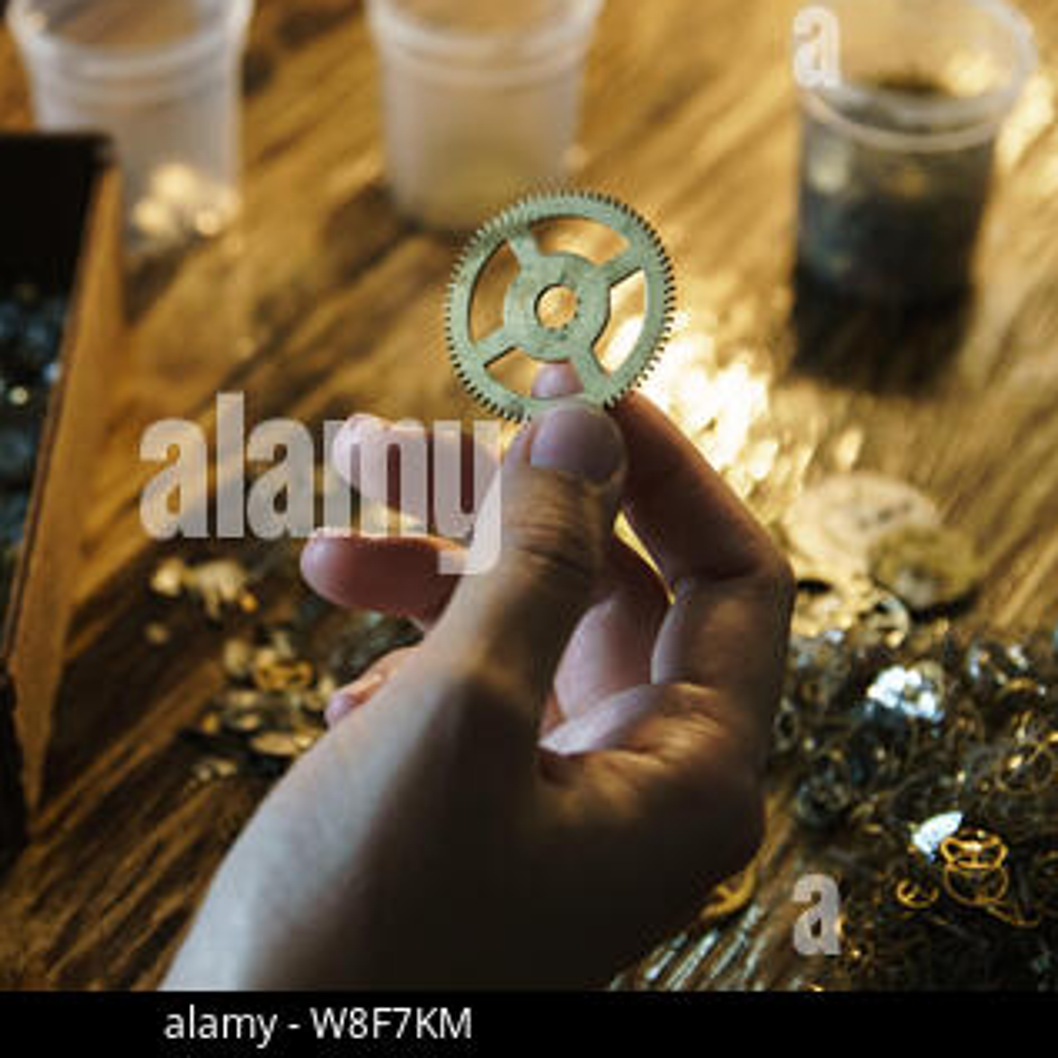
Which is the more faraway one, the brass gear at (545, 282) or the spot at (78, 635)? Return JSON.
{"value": "spot at (78, 635)"}

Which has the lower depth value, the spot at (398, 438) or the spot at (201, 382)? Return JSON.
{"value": "spot at (398, 438)"}

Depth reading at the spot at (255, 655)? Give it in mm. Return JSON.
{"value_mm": 675}

